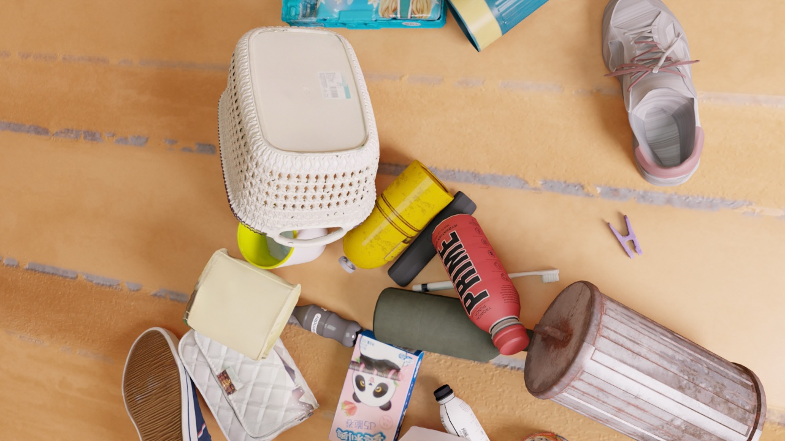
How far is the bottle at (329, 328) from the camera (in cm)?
76.5
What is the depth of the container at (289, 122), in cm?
66.7
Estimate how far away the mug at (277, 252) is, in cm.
74.3
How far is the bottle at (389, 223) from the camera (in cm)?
72.0
